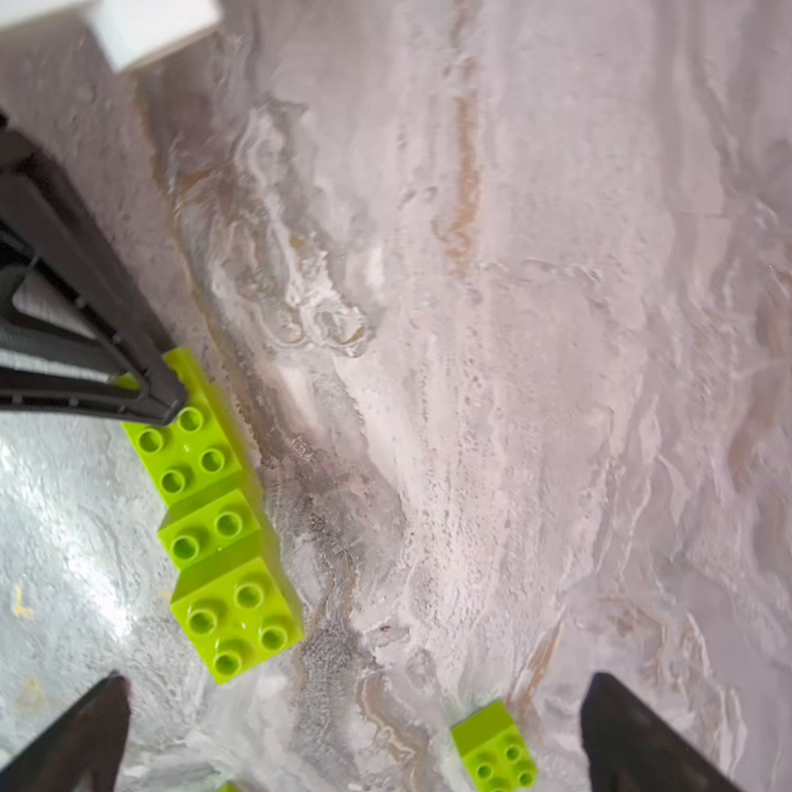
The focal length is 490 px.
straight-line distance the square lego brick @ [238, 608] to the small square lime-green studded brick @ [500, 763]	17.6 cm.
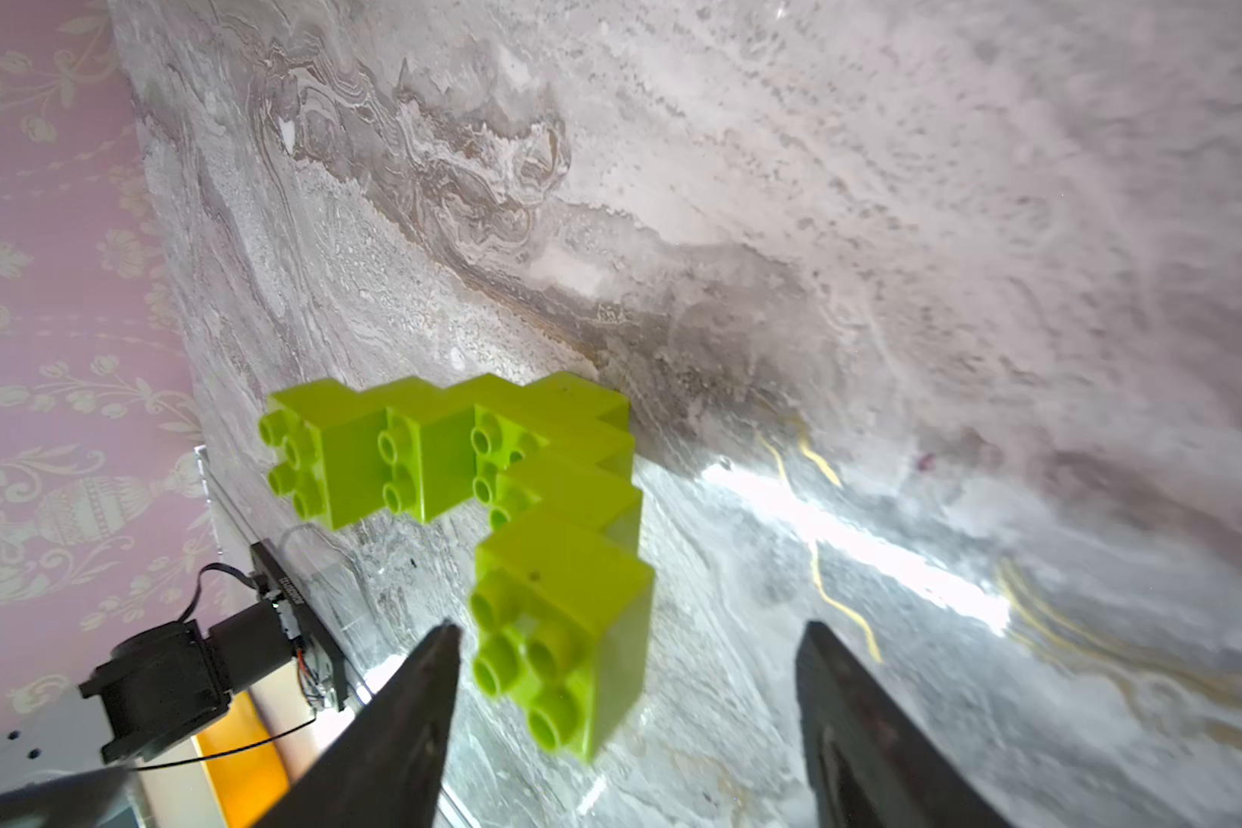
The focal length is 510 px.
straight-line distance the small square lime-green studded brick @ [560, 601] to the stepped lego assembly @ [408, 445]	7.4 cm.
